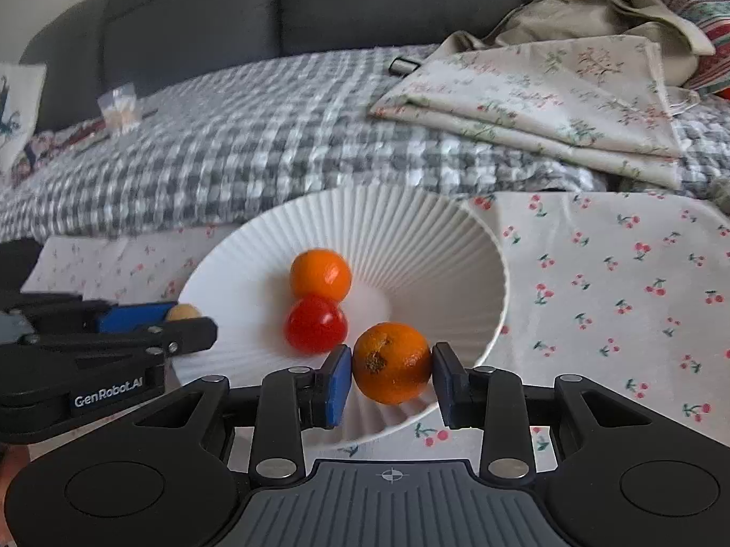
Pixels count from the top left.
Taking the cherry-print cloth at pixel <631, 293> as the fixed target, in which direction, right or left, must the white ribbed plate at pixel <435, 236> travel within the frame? right
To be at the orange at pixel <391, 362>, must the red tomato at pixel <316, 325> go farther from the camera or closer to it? closer
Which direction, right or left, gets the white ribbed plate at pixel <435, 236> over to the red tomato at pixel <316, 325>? left
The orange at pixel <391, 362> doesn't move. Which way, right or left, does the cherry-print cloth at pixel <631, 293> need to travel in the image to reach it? left
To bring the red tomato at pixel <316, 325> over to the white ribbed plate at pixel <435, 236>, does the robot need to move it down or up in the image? up
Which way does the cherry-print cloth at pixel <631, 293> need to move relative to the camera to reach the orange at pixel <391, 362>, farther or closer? closer
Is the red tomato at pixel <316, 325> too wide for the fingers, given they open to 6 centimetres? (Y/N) N
